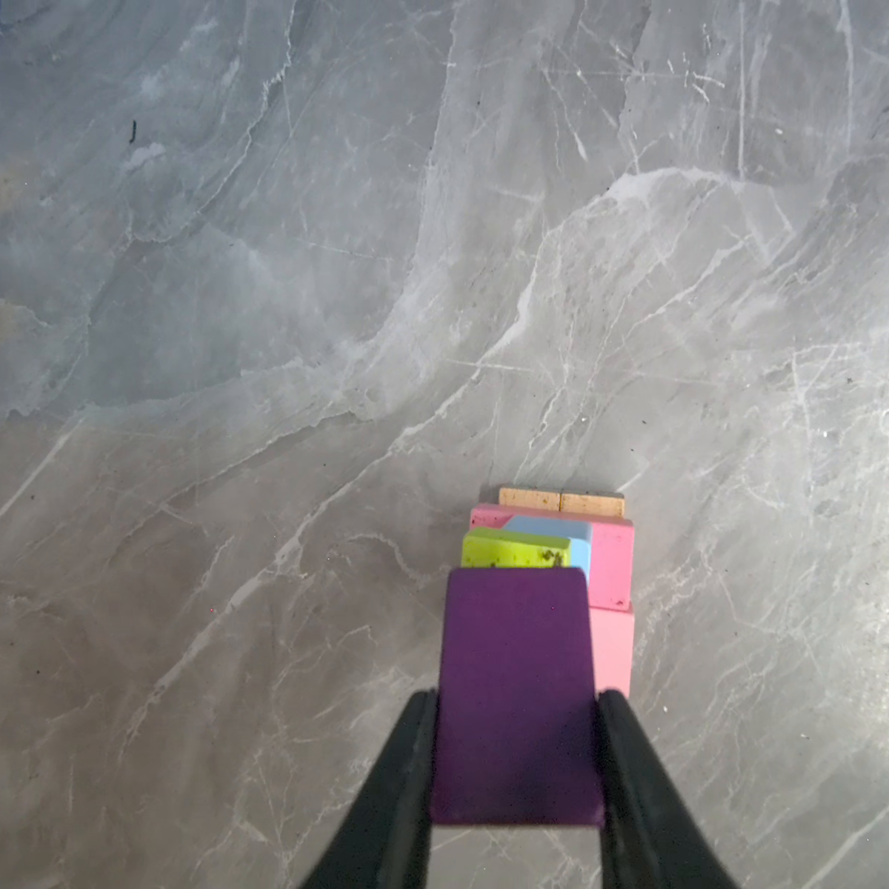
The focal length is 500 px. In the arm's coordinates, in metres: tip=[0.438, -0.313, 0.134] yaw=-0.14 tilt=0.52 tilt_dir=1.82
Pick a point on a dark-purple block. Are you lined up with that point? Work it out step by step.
Dark-purple block: at (517, 773)
Going straight down, the gripper lands at: (513, 725)
Offset right in the image ≈ 0.002 m
Offset up in the image ≈ -0.002 m
Image right, in the arm's axes = (cos(yaw), sin(yaw)) = (cos(-0.14), sin(-0.14)) = (0.990, -0.140)
Image up, in the arm's axes = (-sin(yaw), cos(yaw)) = (0.140, 0.990)
Move = offset right × image right + offset up × image up = 0.002 × (0.990, -0.140) + (-0.002) × (0.140, 0.990) = (0.002, -0.002) m
Goal = tip + move = (0.438, -0.313) + (0.002, -0.002) = (0.440, -0.315) m
Length of the move = √(0.002² + (-0.002)²) = 0.003 m
Lined up (within 0.02 m)? 0.003 < 0.02, so yes
